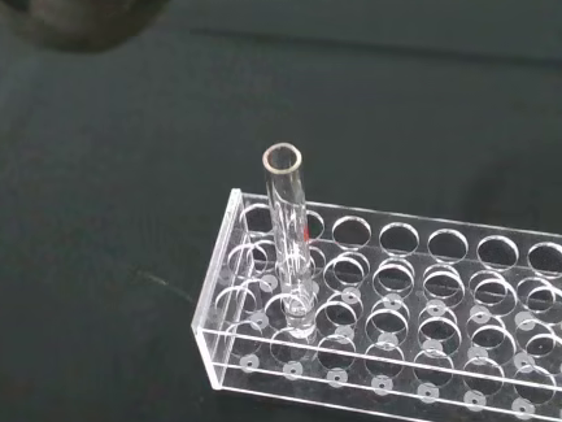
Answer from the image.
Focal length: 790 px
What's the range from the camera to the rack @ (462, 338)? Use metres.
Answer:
Around 0.396 m.
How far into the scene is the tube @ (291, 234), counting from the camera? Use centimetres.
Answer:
Somewhere near 35.5 cm.
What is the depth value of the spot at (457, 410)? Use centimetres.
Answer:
Somewhere near 40.7 cm.
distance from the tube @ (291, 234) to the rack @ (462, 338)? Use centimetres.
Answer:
Around 10.9 cm, point to point.
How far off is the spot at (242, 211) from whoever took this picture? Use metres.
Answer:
Its depth is about 0.410 m.
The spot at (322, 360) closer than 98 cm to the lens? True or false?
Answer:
True
